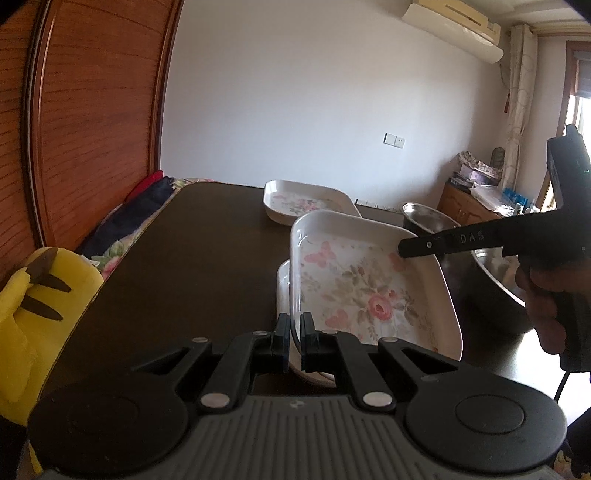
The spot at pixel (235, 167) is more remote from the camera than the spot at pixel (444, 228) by 155 cm.
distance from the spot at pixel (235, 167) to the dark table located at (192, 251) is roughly 186 cm
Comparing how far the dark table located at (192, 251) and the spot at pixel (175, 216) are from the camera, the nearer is the dark table located at (192, 251).
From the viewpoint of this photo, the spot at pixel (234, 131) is 183 cm away.
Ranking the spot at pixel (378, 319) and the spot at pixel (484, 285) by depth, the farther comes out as the spot at pixel (484, 285).
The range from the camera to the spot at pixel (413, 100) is 167 cm.
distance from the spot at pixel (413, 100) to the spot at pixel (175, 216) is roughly 201 cm
